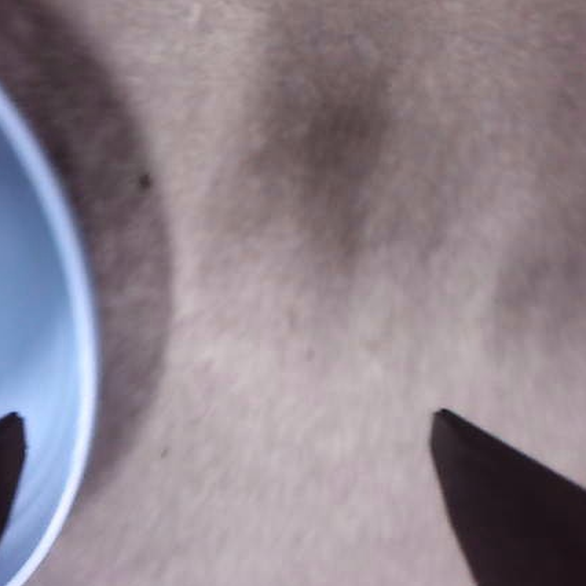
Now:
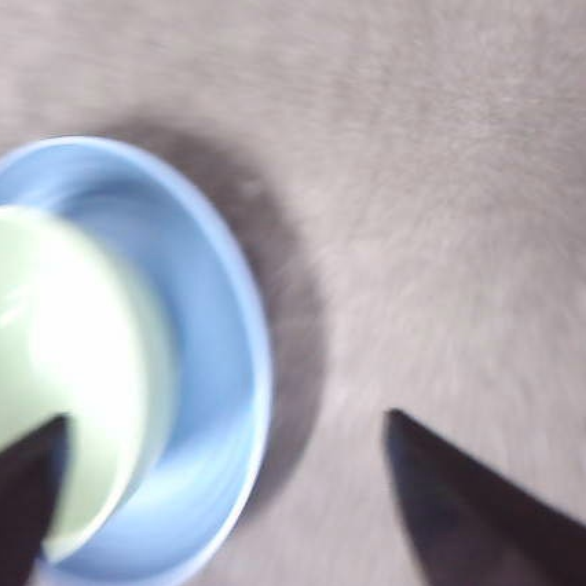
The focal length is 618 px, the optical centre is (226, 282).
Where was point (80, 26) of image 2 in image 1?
out of view
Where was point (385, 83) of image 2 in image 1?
out of view
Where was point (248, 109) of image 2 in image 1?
out of view
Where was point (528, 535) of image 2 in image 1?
on the gripper
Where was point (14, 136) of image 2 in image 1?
out of view
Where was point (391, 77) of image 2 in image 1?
out of view
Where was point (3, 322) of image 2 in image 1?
out of view
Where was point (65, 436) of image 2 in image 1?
on the gripper
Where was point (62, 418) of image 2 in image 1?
on the gripper
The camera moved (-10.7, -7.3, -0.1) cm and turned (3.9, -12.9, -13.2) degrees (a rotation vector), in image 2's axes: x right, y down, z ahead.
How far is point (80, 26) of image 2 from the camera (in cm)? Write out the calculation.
In image 1: out of view, so can't triangulate
Estimated depth ≈ 29.3 cm
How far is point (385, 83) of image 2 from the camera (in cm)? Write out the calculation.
In image 1: out of view, so can't triangulate
Estimated depth ≈ 21.7 cm
